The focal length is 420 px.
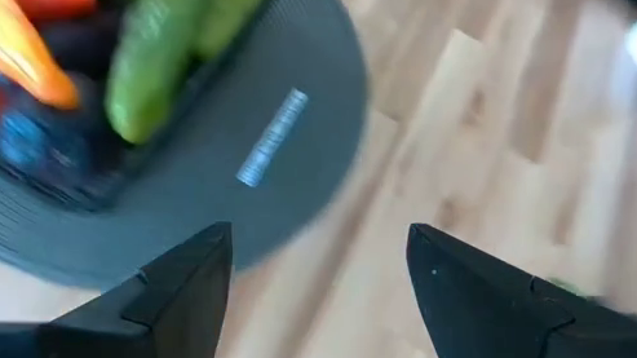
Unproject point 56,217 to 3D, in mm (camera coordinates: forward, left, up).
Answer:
(274, 180, -27)

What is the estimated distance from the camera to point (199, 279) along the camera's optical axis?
0.247 ft

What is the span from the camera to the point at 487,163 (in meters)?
0.397

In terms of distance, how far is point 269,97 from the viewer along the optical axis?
35.0 centimetres

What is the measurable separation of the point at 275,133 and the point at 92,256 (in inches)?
6.42

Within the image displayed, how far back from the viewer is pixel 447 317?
0.089m

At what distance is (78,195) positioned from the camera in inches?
10.13

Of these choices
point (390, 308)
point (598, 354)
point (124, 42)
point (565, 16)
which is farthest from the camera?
point (565, 16)

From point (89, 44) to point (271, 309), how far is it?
8.25 inches

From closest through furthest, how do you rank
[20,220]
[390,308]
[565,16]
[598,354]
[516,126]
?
[598,354], [20,220], [390,308], [516,126], [565,16]

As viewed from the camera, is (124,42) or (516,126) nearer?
(124,42)

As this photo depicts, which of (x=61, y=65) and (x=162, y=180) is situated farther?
(x=162, y=180)

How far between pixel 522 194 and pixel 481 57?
147 millimetres

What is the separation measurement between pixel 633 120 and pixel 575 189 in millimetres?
130

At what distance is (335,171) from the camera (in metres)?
0.347

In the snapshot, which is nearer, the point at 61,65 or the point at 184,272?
the point at 184,272

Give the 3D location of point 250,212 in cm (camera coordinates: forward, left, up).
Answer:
(31.5, 5.2, -2.5)

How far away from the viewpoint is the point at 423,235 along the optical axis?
3.95 inches

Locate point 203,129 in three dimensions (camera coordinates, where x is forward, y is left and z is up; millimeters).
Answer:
(324, 91, 39)

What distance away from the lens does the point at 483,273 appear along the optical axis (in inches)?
3.14

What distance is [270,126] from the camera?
13.48 inches

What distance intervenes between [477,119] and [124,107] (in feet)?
1.064

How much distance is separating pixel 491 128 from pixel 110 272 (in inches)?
13.94
